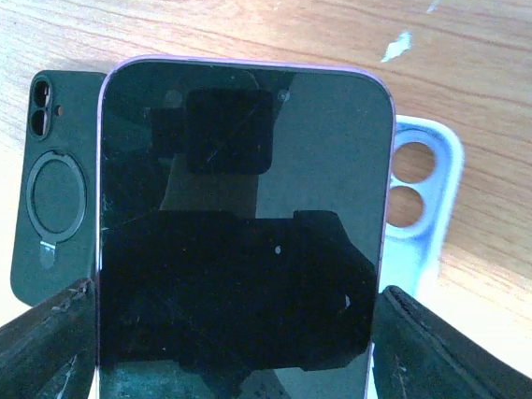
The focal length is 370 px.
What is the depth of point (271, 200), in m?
0.09
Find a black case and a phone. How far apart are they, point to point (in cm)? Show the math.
Black case: at (55, 237), depth ≈ 21.8 cm
Phone: at (242, 228), depth ≈ 8.7 cm
Difference in the image plane ≈ 11.2 cm
Depth difference = 21.8 − 8.7 = 13.1 cm
Total distance = √(difference in the image plane² + depth difference²) = √(11.2² + 13.1²) = 17.2 cm
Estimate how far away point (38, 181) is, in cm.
22.8
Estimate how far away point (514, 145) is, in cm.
12.7
